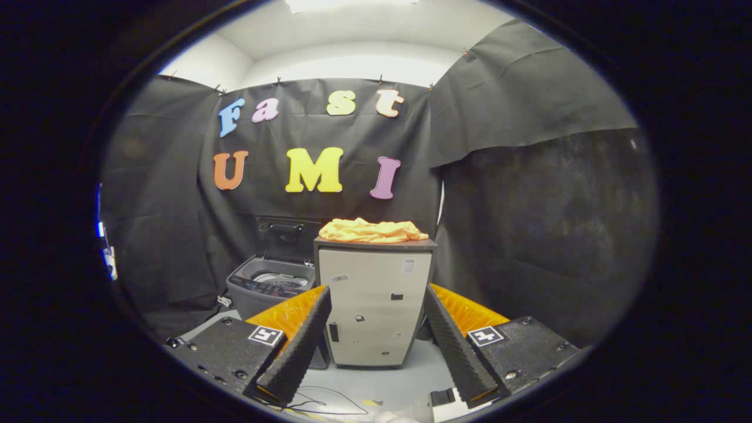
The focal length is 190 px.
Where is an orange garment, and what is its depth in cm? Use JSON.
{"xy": [345, 231], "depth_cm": 59.7}
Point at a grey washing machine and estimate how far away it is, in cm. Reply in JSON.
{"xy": [275, 275], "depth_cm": 79.2}
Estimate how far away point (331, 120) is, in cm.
104.1
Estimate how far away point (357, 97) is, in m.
1.035
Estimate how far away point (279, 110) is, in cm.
96.2
